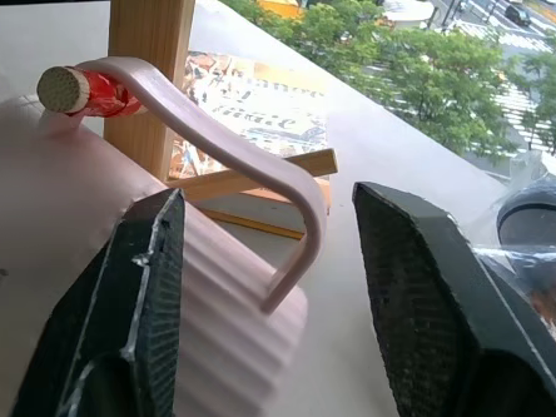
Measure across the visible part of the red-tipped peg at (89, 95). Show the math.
True size ≈ 1.2 cm
Edges: (85, 115), (95, 72)
Apparent size = sqrt((95 - 85)^2 + (115 - 72)^2) = 44 px
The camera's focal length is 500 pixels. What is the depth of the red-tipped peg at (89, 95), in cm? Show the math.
Distance = focal length * true size / apparent size = 500 * 1.2 / 44 = 13.6 cm
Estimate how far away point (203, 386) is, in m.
0.12
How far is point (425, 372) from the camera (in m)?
0.07
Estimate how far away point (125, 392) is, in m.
0.06
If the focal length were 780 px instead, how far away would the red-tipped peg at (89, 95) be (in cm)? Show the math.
Distance = focal length * true size / apparent size = 780 * 1.2 / 44 = 21.3 cm
